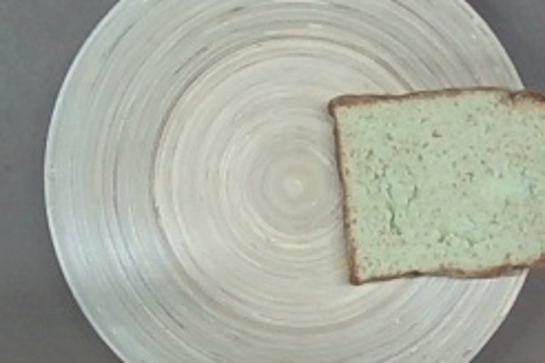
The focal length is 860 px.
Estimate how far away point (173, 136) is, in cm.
54.1
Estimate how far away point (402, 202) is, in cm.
51.4
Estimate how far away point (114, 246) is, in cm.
53.8
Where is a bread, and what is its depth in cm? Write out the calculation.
Pixel: (459, 180)
Opposite edges: (450, 92), (461, 275)
Size in pixels = √((461 − 450)² + (275 − 92)²) = 183 px
Actual size ≈ 10.7 cm
Distance from the camera = focal length × actual size / size in pixels = 860 × 10.7 / 183 = 50.3 cm
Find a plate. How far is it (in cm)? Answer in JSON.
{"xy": [189, 164], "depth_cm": 54.5}
